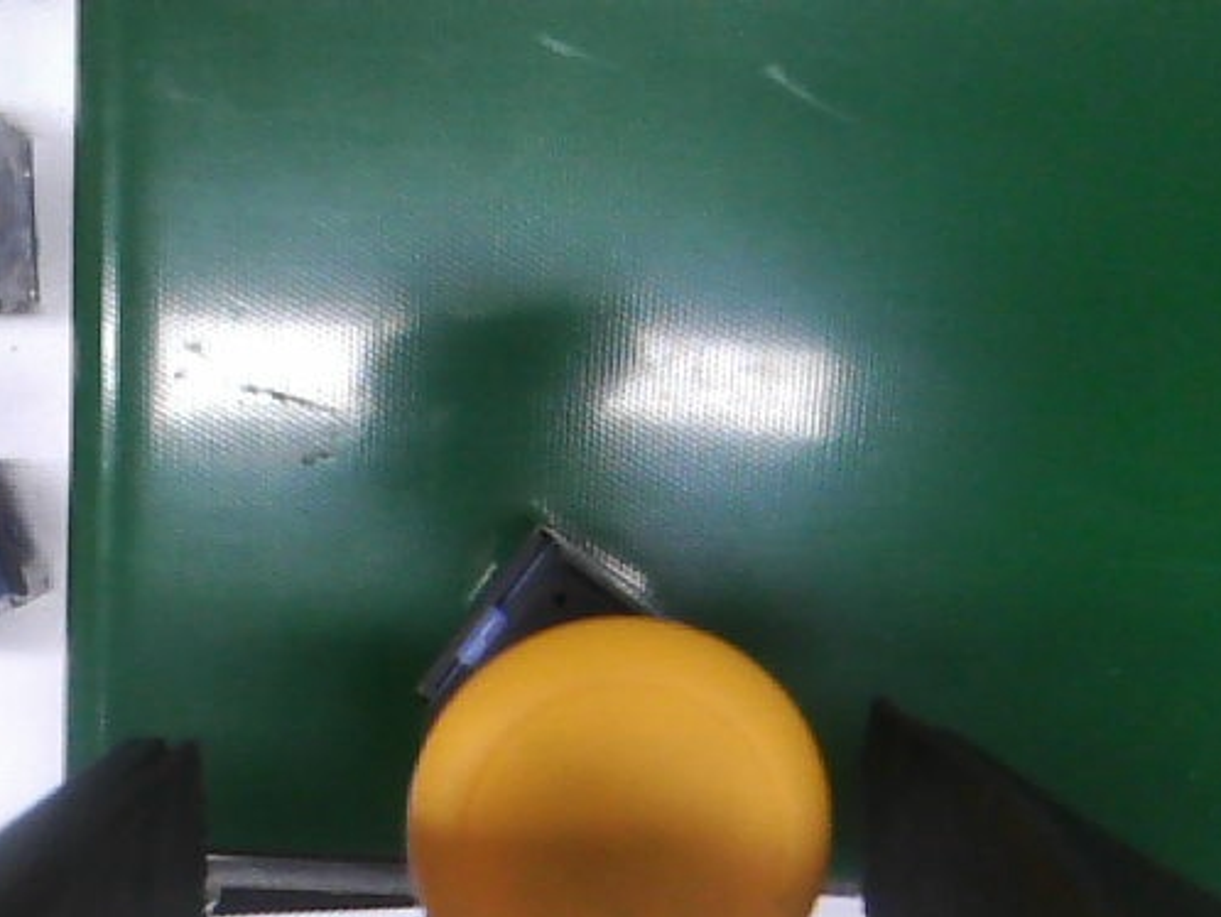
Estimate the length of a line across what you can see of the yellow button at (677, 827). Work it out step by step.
True span: about 4.0 cm
Opposite edges: (410, 827), (829, 827)
Span in the image = 829 - 410 = 419 px
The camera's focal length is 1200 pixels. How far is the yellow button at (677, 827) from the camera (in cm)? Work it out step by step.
Depth = focal length * true span / span in the image = 1200 * 4.0 / 419 = 11.5 cm
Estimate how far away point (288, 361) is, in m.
0.175
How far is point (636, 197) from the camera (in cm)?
17.1
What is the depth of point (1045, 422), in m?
0.175
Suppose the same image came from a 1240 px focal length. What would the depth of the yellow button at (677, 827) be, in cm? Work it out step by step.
Depth = focal length * true span / span in the image = 1240 * 4.0 / 419 = 11.8 cm
